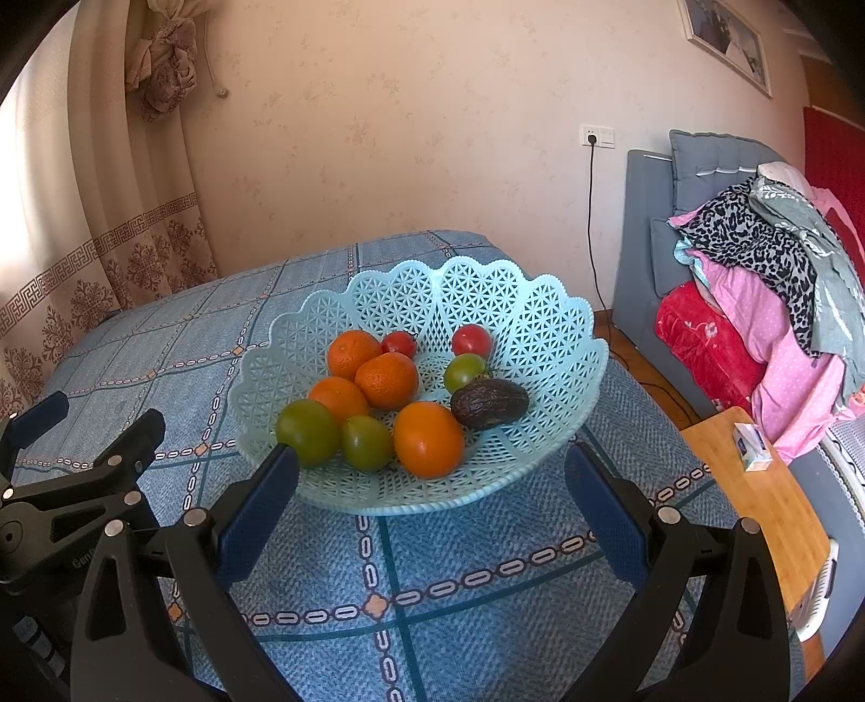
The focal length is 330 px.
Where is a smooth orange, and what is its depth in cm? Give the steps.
Pixel: (428, 439)
Opposite edges: (423, 401), (434, 479)
Span in the image = √((434 − 423)² + (479 − 401)²) = 79 px
True span ≈ 4.0 cm
Distance from the camera = focal length × true span / span in the image = 330 × 4.0 / 79 = 16.7 cm
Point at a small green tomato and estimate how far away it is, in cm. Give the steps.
Pixel: (465, 373)
Opposite edges: (443, 381), (483, 358)
Span in the image = √((483 − 443)² + (381 − 358)²) = 46 px
True span ≈ 2.8 cm
Distance from the camera = focal length × true span / span in the image = 330 × 2.8 / 46 = 20.1 cm
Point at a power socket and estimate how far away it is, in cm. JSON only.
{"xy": [598, 135], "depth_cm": 99.8}
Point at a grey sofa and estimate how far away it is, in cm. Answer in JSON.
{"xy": [644, 216], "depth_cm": 109.4}
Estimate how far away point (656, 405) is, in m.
0.19
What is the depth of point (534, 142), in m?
1.01
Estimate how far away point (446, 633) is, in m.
0.10
